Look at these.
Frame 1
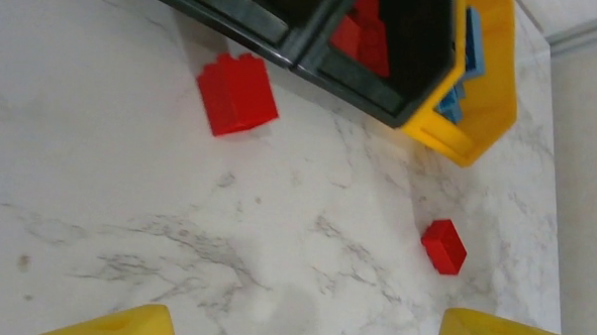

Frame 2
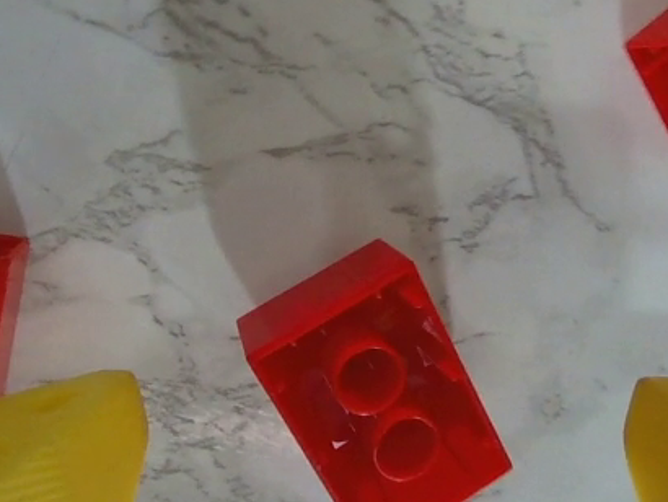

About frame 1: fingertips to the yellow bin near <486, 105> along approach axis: 33.7 centimeters
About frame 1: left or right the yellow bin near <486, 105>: right
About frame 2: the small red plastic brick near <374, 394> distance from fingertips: 1.8 centimeters
